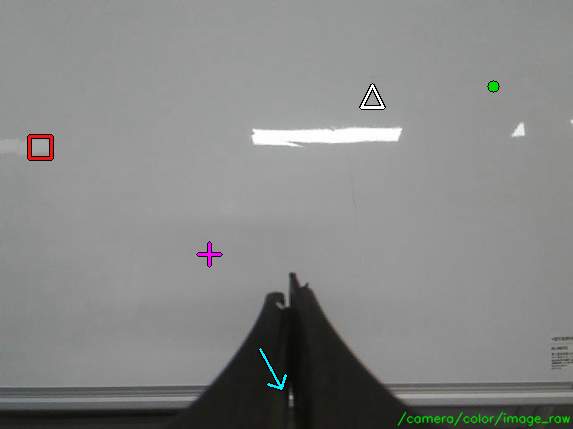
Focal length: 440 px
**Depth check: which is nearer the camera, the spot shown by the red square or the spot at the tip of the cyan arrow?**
spot at the tip of the cyan arrow

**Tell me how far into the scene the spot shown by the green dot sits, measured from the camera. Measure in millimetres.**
338

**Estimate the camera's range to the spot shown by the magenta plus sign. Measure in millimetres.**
354

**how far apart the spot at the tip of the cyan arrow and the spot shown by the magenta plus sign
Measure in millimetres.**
288

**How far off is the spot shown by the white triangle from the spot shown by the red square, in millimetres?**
264

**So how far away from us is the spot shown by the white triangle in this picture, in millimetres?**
341

